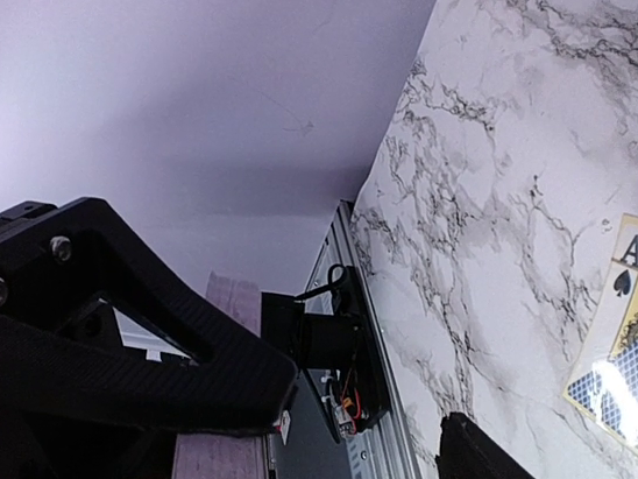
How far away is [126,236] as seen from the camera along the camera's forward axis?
0.093 meters

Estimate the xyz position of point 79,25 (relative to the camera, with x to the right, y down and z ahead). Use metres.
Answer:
(-0.276, -0.248, 0.361)

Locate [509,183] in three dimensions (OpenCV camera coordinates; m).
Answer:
(0.129, -0.038, 0.250)

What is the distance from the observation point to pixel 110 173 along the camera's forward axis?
19.61 inches

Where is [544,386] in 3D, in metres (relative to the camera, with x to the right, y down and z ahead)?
(0.127, 0.082, 0.192)

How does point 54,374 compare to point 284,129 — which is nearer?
point 54,374

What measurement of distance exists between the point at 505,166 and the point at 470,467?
22.7 centimetres

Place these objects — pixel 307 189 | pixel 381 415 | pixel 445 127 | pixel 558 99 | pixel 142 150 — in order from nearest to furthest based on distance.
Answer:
pixel 558 99 → pixel 445 127 → pixel 381 415 → pixel 142 150 → pixel 307 189

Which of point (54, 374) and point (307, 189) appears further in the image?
point (307, 189)

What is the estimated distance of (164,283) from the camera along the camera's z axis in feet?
0.277

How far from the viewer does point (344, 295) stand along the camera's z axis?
484 millimetres

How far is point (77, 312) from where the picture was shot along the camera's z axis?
8.9 centimetres

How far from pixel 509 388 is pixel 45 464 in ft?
0.789

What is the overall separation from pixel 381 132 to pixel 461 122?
214mm

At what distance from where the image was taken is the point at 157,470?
0.241 ft

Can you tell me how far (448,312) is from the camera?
0.296 metres

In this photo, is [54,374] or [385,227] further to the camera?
[385,227]

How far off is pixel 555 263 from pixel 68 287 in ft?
0.751

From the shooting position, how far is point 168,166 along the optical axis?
0.509m

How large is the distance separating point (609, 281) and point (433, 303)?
181 millimetres

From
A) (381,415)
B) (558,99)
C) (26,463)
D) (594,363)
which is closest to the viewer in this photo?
(26,463)

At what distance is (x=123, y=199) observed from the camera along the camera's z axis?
1.742 ft

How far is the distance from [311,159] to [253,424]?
0.495m
